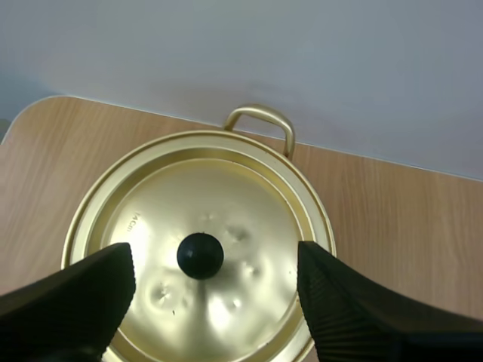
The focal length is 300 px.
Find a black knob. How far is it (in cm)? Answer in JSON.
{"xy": [200, 256], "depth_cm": 16.6}
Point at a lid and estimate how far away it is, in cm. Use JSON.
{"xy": [213, 210], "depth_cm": 19.4}
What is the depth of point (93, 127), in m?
0.292
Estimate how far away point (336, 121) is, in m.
0.246
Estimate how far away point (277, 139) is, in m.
0.295
